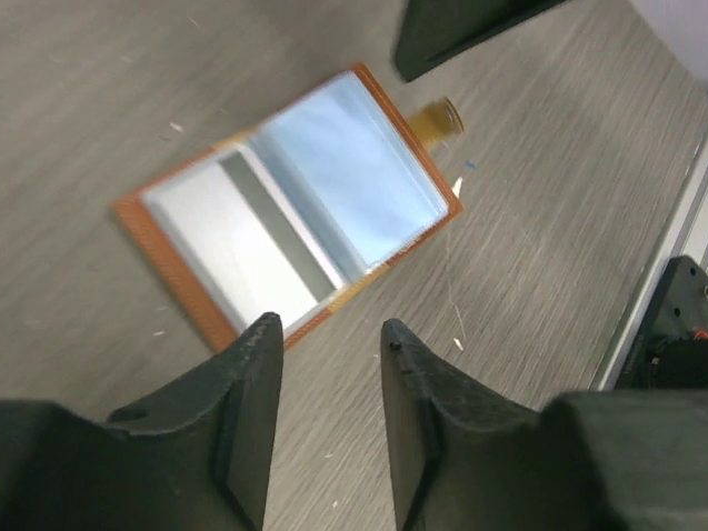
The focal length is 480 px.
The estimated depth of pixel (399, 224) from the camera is 26 cm.
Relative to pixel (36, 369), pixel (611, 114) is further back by 18 cm.
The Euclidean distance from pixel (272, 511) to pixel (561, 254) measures 24 cm.
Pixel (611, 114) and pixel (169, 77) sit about 33 cm from each other.
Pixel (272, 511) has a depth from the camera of 22 cm.
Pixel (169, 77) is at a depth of 24 cm.
